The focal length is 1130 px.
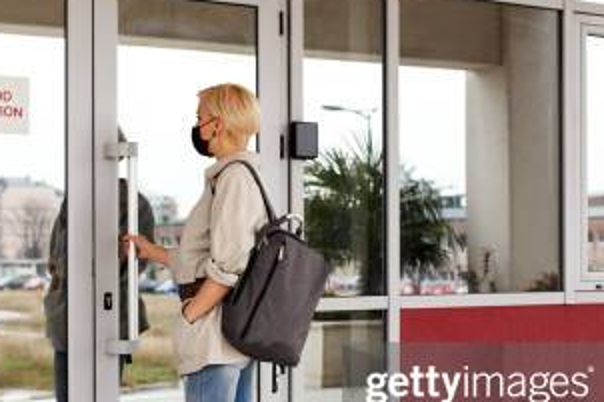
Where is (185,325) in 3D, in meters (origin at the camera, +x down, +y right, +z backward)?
(0.38, -0.36, -3.48)

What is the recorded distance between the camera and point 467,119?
16.7 ft

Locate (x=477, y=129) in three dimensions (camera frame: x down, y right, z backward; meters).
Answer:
(-0.32, 0.78, -5.12)

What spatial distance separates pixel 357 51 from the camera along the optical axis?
479 cm

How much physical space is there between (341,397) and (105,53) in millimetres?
1717

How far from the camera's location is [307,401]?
180 inches

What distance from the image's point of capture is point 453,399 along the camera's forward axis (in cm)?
495

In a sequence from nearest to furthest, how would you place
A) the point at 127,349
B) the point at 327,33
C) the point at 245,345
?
the point at 245,345 → the point at 127,349 → the point at 327,33

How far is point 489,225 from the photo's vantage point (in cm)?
513

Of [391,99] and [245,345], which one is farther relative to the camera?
[391,99]

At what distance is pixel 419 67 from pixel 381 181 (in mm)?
543

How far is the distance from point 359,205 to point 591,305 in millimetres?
1338

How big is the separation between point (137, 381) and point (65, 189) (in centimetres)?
76

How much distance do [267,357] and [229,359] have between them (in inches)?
4.8

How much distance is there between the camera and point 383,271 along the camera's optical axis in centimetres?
478

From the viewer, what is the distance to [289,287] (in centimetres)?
340

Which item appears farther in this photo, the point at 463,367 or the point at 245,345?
the point at 463,367

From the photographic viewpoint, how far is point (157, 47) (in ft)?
14.0

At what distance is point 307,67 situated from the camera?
15.2 feet

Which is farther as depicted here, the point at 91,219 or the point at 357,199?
the point at 357,199

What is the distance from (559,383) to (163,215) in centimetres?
213

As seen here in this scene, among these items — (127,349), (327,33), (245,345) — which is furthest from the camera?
(327,33)

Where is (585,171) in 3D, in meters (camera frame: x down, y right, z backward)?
(-0.14, 1.32, -5.39)
